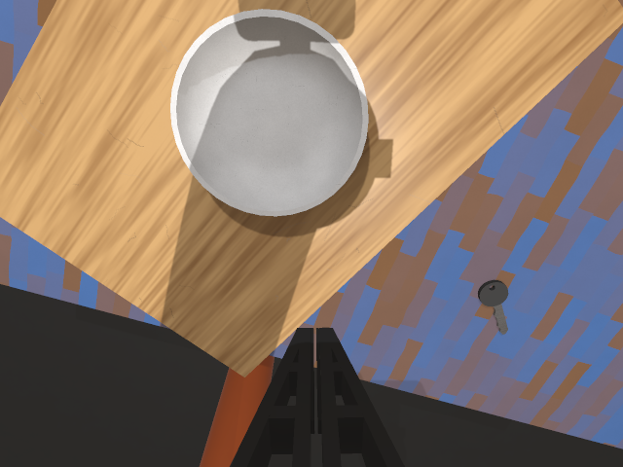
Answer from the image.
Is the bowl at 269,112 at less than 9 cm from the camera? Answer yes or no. no
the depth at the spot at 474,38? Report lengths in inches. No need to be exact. 8
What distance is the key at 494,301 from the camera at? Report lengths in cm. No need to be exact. 25
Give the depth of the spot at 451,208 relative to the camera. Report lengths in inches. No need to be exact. 9
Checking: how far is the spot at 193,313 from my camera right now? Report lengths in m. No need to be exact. 0.26
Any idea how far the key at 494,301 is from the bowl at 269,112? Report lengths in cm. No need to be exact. 19
